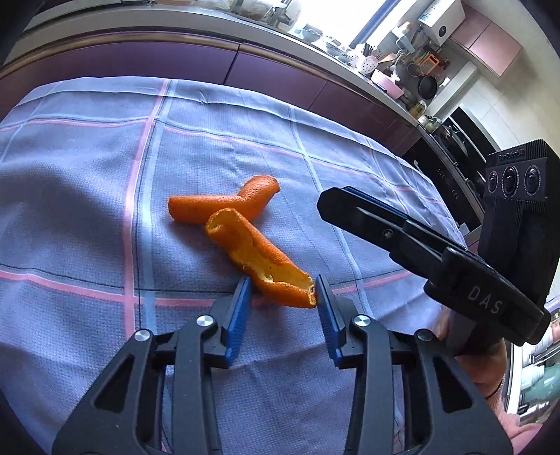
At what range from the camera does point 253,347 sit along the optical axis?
105mm

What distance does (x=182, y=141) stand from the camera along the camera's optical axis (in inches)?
6.18

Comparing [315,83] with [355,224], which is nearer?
[355,224]

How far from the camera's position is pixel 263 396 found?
0.296ft

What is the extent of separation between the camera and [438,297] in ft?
0.198

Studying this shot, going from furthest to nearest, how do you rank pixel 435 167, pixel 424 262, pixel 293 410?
1. pixel 435 167
2. pixel 293 410
3. pixel 424 262

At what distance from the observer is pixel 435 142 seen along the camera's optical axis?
1151 millimetres

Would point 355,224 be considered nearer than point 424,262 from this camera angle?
No

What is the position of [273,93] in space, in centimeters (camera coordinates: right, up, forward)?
(-2.7, 38.8, 54.3)

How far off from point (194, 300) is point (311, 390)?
89 millimetres

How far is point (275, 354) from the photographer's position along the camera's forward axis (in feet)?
0.354

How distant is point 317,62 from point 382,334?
0.686 m

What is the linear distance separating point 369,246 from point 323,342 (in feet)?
0.375

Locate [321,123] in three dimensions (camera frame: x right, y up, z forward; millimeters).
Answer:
(59, 154, 293)

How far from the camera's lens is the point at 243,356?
3.90 inches

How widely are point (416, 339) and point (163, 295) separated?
117mm

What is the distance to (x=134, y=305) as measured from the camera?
8.5 centimetres

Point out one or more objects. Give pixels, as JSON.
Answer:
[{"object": "blue checked cloth", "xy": [88, 182]}]
